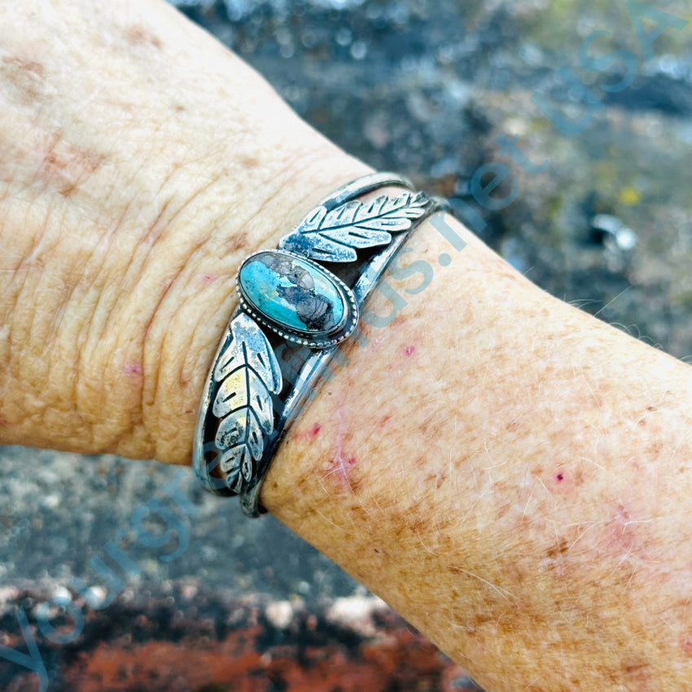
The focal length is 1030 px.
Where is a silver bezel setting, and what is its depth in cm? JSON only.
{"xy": [295, 335], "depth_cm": 16.2}
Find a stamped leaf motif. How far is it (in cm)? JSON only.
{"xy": [245, 399], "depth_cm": 16.1}
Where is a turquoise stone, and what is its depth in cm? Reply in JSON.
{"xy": [292, 292], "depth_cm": 16.1}
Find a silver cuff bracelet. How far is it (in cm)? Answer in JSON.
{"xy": [295, 326], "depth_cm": 16.1}
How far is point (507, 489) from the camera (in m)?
0.153
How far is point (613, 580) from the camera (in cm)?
14.7
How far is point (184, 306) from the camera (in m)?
0.175
